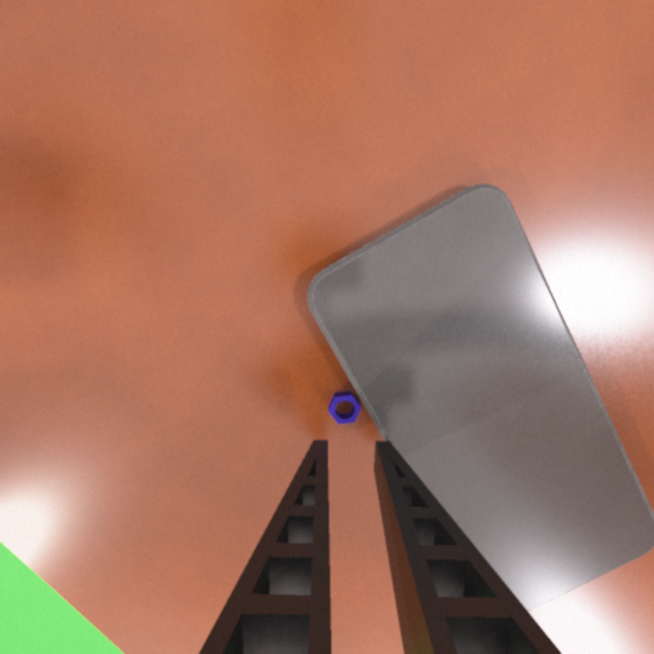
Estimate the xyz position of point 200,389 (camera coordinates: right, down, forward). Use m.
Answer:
(-0.043, 0.021, 0.134)

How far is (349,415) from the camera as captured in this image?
13.4 cm

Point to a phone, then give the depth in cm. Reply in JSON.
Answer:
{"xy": [487, 392], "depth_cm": 12.8}

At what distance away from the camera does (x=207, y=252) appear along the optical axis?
4.98 inches

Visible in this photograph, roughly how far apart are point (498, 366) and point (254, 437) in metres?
0.086

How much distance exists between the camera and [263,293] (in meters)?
0.129

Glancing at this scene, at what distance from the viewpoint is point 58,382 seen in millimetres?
133

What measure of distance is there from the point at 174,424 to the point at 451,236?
111 mm

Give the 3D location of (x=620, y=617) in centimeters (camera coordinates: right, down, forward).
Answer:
(11.5, 11.3, 15.3)

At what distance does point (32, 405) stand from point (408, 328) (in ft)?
0.425

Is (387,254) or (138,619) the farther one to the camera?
(138,619)

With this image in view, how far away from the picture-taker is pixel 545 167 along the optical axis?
12.4cm

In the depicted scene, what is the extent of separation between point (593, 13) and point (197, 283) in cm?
14.6

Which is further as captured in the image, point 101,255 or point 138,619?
point 138,619

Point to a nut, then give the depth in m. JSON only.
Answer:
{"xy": [348, 416], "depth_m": 0.133}

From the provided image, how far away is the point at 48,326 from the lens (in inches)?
5.09

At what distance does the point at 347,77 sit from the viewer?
4.68 inches

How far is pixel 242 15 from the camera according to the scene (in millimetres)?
115
